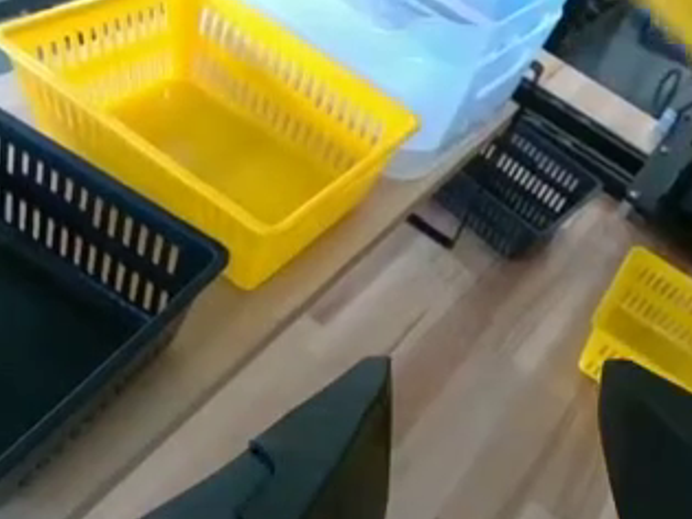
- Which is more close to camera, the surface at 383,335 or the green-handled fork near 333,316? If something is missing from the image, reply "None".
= None
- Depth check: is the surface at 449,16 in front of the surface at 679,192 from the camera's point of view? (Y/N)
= Y.
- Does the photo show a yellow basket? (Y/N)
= Y.
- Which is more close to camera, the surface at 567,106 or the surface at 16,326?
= surface at 16,326
